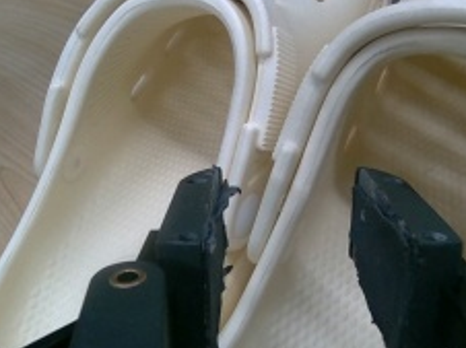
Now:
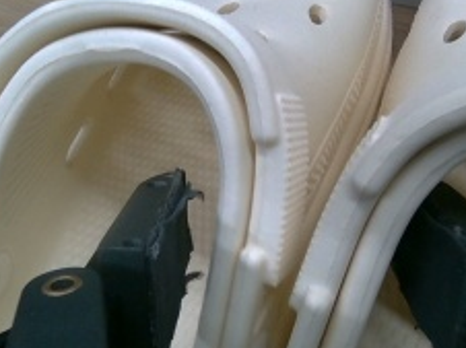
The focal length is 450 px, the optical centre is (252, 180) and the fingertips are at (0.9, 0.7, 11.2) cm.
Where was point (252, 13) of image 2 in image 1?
out of view
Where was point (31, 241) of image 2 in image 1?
[102, 145]
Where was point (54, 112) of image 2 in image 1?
[130, 49]
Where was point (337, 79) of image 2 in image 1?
[324, 36]
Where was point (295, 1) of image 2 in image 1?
out of view
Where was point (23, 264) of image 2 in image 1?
[94, 160]
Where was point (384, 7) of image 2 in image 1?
[384, 1]
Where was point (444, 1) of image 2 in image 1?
out of view
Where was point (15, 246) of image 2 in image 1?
[92, 143]
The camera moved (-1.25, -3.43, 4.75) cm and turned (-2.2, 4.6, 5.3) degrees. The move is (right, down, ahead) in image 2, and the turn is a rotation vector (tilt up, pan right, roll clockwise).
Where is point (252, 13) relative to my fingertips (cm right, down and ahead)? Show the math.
In image 1: out of view, so can't triangulate
Depth ≈ 12.3 cm
Right of the camera = (x - centre x) * depth / focal length = (252 - 252) * 12.3 / 450 = 0.0 cm
Down from the camera = (y - centre y) * depth / focal length = (13 - 180) * 12.3 / 450 = -4.6 cm
Offset = (right, down, depth) - fingertips = (0.0, -4.6, 12.3) - (0.9, 0.7, 11.2) = (-0.9, -5.3, 1.1) cm
Between the fingers? no
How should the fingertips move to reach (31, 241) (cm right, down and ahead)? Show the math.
In image 1: (102, 145)
Lens distortion: small
Corrected for the turn = (102, 145) rotated by (2.2, -4.6, -5.3) degrees = (57, 142)
Parallax in y = 142 - 241 = -99 px
Pixels from centre = 142 - 180 = -38 px
Depth = (focal length * move down - pixels from centre * move ahead) / parallax = (450 * (-3.43) - (-38) * 4.75) / (-99) = (-1543.5 - (-180.5)) / (-99) = -1363 / (-99) = 13.8 cm
Right of the camera = (x - centre x) * depth / focal length = (31 - 252) * 13.8 / 450 = -6.8 cm
Down from the camera = (y - centre y) * depth / focal length = (241 - 180) * 13.8 / 450 = 1.9 cm
Offset = (right, down, depth) - fingertips = (-6.8, 1.9, 13.8) - (0.9, 0.7, 11.2) = (-7.7, 1.2, 2.6) cm
Between the fingers? no
